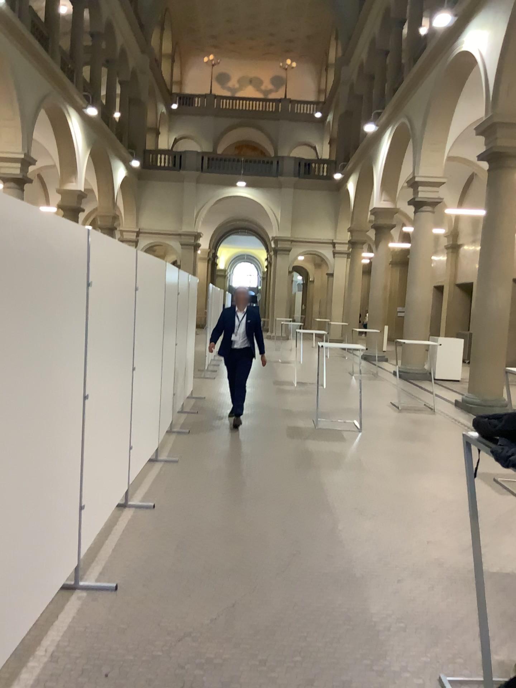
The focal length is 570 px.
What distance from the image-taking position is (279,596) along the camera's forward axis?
3.10 m

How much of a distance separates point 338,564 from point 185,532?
106 cm

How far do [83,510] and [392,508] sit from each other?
2.43 m

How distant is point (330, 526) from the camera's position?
4102 mm

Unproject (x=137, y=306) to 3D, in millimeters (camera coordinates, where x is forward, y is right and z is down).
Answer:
(4363, -914, -229)

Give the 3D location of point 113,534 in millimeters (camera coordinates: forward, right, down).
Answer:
(3775, -951, 1309)

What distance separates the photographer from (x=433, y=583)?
3336 millimetres

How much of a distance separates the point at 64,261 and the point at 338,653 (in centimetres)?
221

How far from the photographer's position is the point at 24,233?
2234 mm

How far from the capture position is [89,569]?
3.26 metres

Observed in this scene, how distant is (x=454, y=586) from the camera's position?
3318 mm

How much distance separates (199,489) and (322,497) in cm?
103

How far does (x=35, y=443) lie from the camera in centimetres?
240

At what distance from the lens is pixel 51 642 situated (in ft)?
8.46

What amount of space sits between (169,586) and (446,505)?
2.51 metres

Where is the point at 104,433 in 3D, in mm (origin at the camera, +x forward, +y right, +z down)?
(3555, -946, 598)

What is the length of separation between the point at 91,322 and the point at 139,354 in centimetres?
141

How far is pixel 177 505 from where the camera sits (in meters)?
4.39
